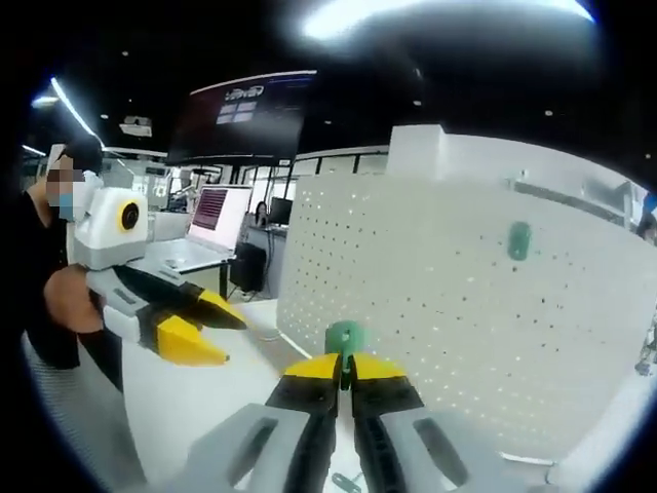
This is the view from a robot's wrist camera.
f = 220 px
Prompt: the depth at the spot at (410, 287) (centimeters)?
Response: About 28.2 centimeters

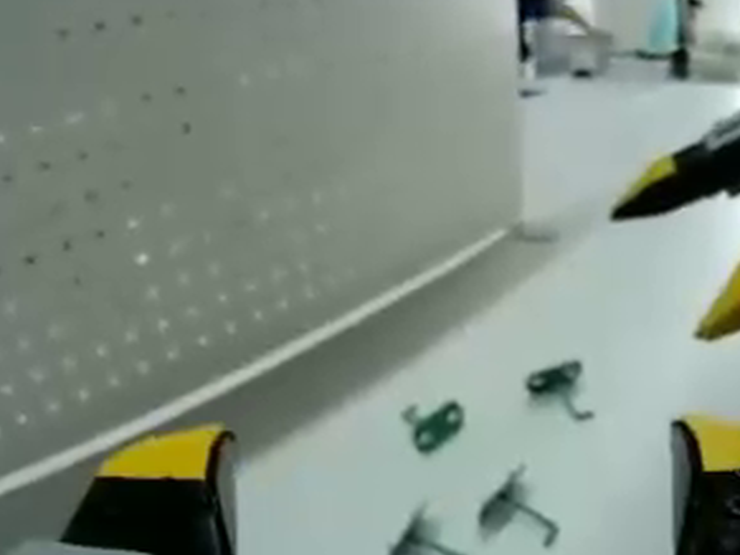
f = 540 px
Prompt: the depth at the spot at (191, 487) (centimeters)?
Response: About 9.2 centimeters

